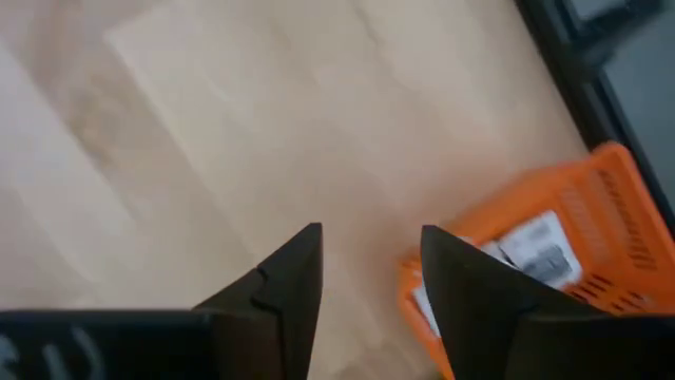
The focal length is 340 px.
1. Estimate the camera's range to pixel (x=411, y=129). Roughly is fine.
Estimated at 23cm.
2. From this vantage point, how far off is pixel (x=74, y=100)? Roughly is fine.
Somewhere near 20cm.
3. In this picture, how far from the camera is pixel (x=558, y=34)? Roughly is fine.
That's 23cm.
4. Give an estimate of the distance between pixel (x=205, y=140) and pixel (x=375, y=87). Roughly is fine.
About 12cm, straight-line.
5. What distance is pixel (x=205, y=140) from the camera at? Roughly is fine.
It's 21cm away.
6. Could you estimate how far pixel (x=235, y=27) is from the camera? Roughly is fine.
About 21cm.
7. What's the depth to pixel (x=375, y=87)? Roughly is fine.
Around 23cm.
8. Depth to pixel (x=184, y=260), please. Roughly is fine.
22cm, roughly.
